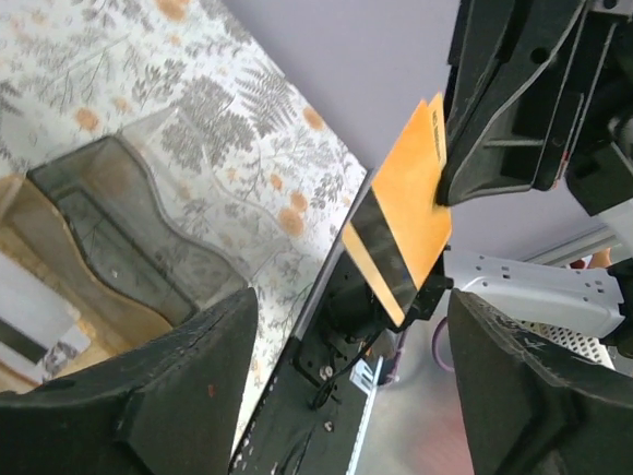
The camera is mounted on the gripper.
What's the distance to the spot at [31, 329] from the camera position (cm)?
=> 33.6
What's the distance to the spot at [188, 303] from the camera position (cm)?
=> 43.3
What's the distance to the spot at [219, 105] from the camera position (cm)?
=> 58.4
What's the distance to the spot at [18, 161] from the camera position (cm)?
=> 38.5
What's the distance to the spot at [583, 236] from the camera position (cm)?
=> 71.7
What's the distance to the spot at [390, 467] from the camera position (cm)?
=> 51.2
